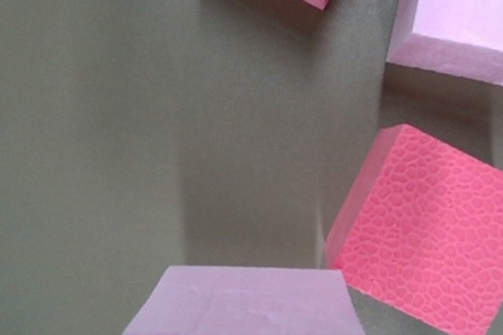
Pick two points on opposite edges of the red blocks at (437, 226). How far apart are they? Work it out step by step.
True span ≈ 5.9 cm
Edge pixels: (397, 309), (472, 157)
Span in pixels = √((472 - 397)² + (309 - 157)²) = 169 px
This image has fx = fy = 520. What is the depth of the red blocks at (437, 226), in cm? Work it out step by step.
Distance = focal length · true span / span in pixels = 520 · 5.9 / 169 = 18.2 cm
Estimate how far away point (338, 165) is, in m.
0.24
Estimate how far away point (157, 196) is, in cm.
24.6
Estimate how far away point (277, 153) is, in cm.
24.1
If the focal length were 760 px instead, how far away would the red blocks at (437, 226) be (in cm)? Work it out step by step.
Distance = focal length · true span / span in pixels = 760 · 5.9 / 169 = 26.5 cm
